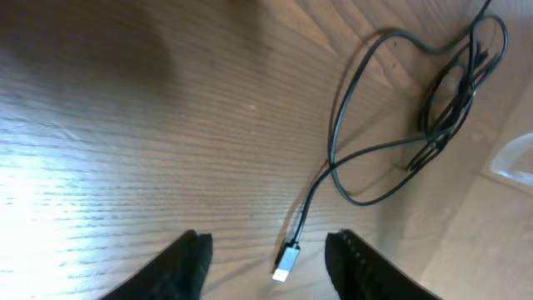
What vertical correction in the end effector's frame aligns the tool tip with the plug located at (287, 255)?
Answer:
down by 126 millimeters
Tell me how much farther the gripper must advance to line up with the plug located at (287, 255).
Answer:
about 112 millimeters
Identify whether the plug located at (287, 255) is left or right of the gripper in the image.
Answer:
right
